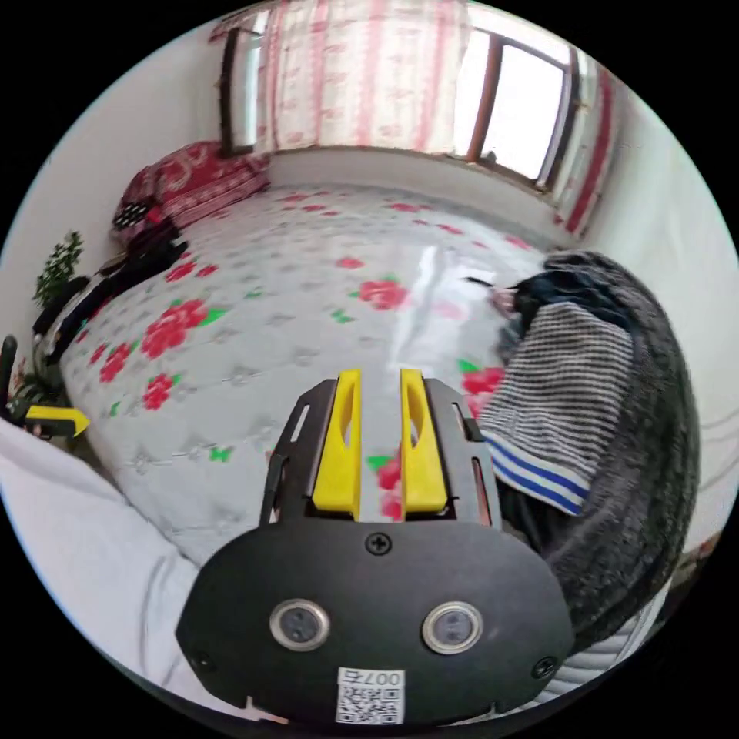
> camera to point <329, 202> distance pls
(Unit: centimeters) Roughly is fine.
130 cm
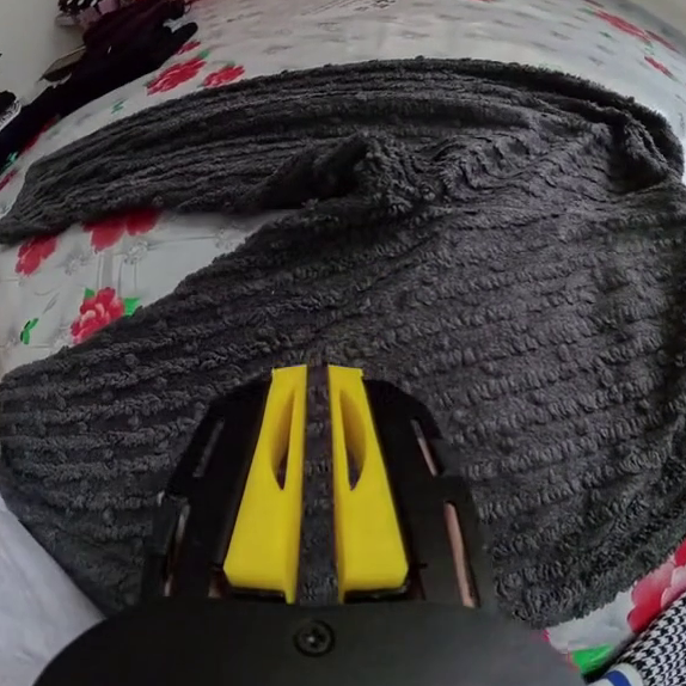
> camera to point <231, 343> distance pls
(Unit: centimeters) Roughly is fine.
29 cm
